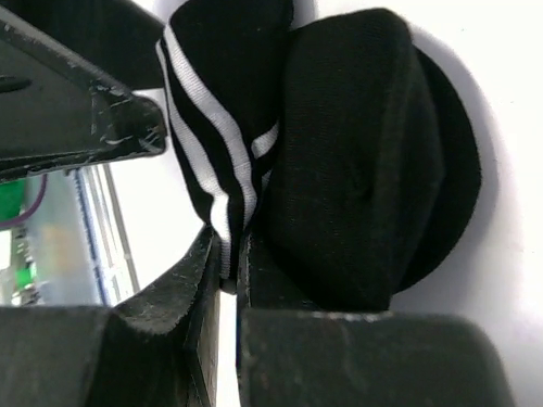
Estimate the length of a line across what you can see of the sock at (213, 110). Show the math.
True size ≈ 3.1 cm
Endpoints: (168, 105), (278, 118)
Size in the image = √((278 − 168)² + (118 − 105)²) = 111 px
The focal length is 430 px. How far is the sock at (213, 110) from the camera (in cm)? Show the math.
Depth = focal length × true size ÷ size in the image = 430 × 3.1 ÷ 111 = 12.0 cm
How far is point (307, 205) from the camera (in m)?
0.105
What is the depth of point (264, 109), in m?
0.115
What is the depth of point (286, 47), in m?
0.115
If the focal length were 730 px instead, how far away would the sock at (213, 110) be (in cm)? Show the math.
Depth = focal length × true size ÷ size in the image = 730 × 3.1 ÷ 111 = 20.4 cm
